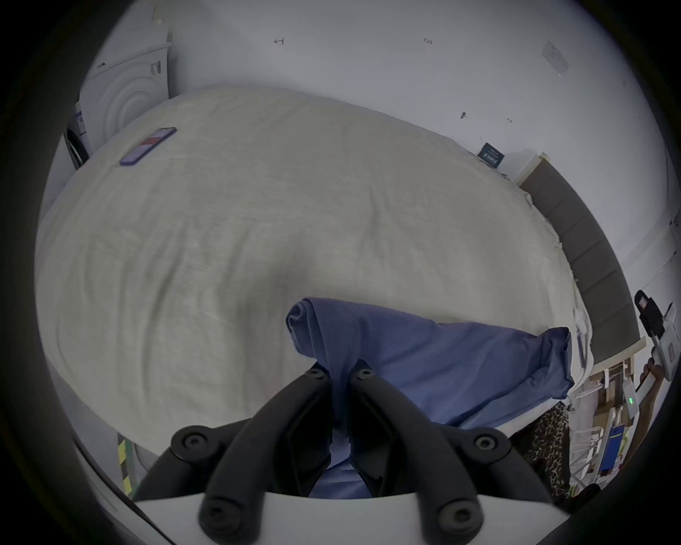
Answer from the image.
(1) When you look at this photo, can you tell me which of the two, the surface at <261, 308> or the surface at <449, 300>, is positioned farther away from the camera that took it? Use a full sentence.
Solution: As for the surface at <261, 308> and the surface at <449, 300>, the farther away is the surface at <449, 300>.
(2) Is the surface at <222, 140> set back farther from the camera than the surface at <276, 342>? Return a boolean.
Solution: true
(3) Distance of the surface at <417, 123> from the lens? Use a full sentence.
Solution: As far as I can tell, the surface at <417, 123> is 81.4 centimetres from the camera.
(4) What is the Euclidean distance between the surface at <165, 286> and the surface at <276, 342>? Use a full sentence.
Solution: From the surface at <165, 286> to the surface at <276, 342> it is 14.7 centimetres.
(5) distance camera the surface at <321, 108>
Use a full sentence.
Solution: The range from the camera to the surface at <321, 108> is 54.4 centimetres.
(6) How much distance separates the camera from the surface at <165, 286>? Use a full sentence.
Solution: The camera's distance to the surface at <165, 286> comes out to 17.1 centimetres.
